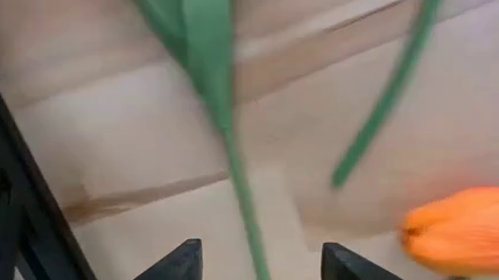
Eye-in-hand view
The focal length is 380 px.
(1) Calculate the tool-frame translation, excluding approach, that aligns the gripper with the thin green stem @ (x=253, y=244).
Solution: left: 0.1 centimetres, then down: 2.4 centimetres
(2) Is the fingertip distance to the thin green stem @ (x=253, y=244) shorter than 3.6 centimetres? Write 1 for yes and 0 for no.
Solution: 0
